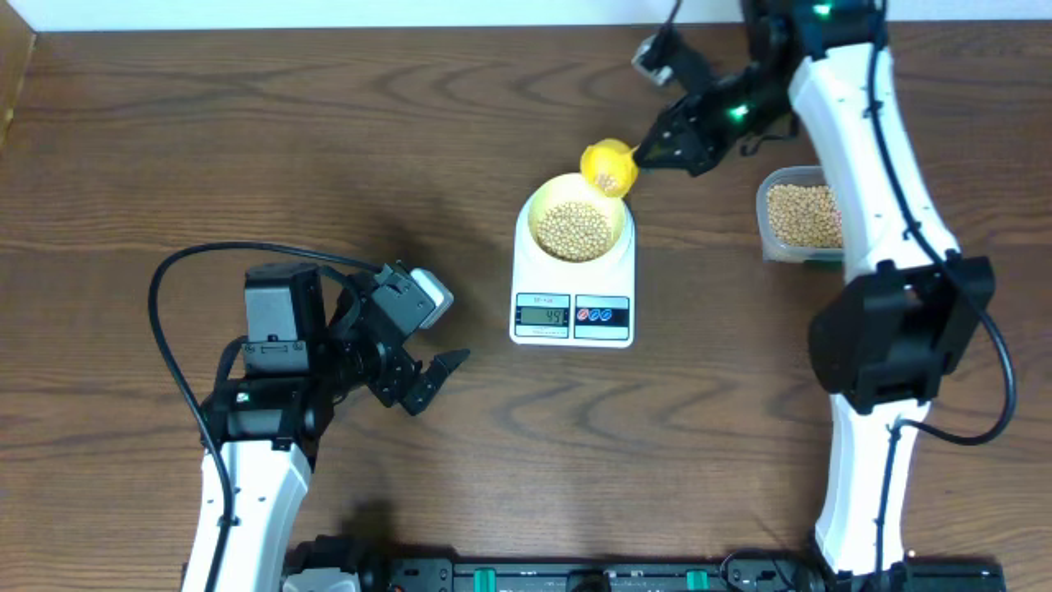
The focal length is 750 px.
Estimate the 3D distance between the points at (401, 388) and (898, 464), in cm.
42.5
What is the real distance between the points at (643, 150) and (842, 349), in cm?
32.4
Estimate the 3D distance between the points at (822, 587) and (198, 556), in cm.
53.7
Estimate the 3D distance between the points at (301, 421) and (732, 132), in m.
0.459
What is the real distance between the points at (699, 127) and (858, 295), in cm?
26.1
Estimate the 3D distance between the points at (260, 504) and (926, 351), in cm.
47.9
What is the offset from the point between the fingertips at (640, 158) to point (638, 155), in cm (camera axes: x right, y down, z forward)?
-0.3, -0.2, -0.7
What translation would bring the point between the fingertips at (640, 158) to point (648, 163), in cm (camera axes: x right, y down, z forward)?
0.7, 0.7, -0.9
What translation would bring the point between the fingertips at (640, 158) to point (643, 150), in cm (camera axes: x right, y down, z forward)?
0.1, -0.6, -1.5
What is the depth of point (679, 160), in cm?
75.5
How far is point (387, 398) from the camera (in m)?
0.702
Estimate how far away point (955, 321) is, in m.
0.516
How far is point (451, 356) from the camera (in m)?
0.716
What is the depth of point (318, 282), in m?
0.613
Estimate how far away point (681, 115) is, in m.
0.691
